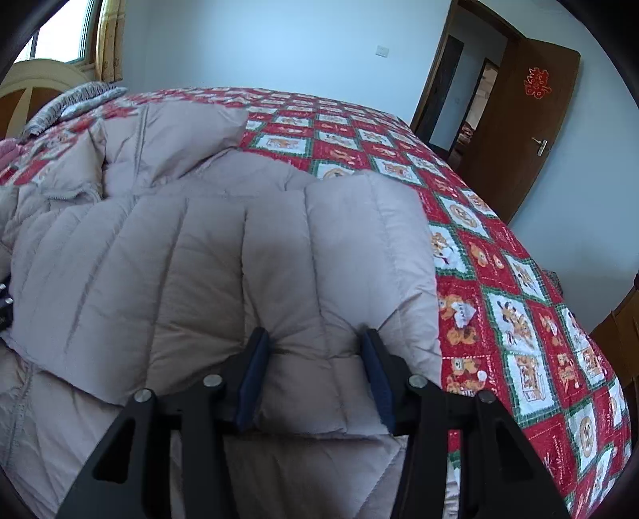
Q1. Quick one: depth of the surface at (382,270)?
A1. 0.122 meters

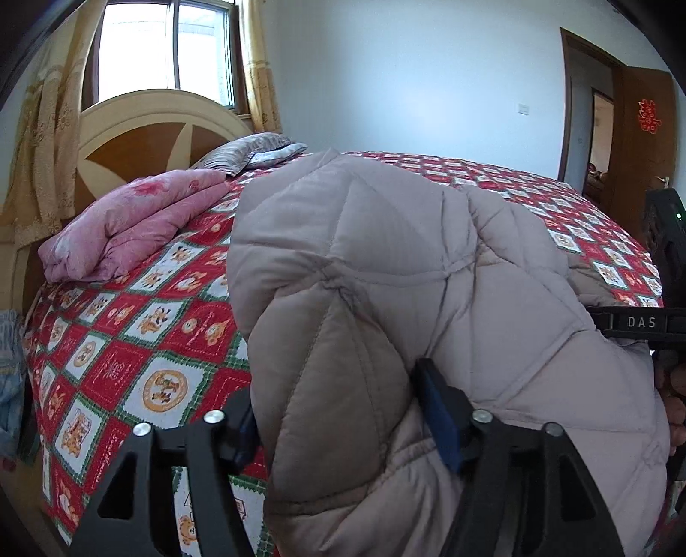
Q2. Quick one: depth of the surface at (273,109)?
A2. 1.460 meters

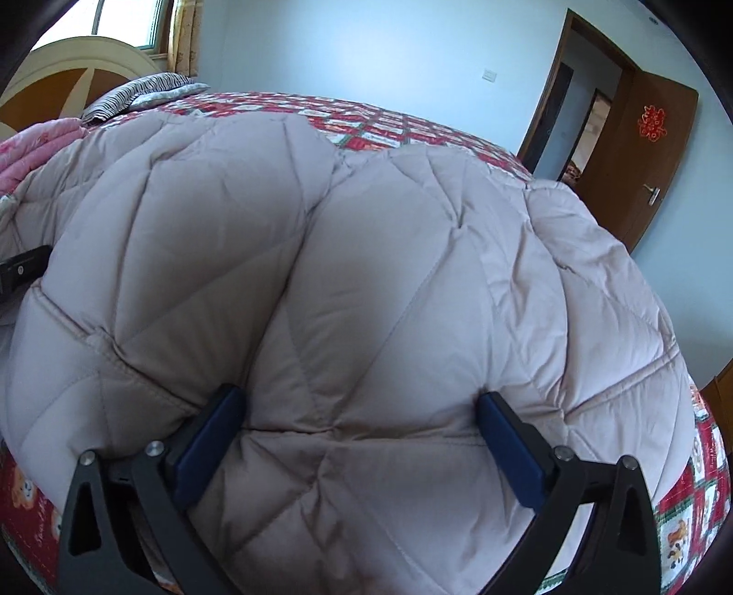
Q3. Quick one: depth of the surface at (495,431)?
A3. 0.083 meters

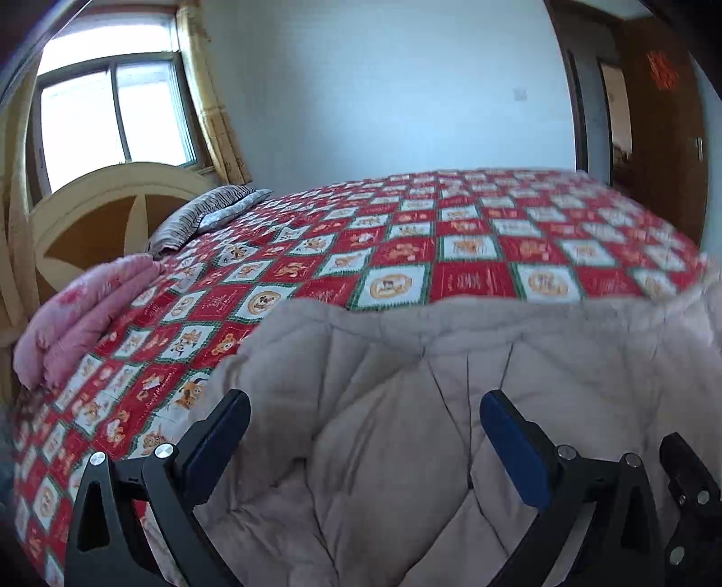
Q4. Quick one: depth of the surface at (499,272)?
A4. 0.310 meters

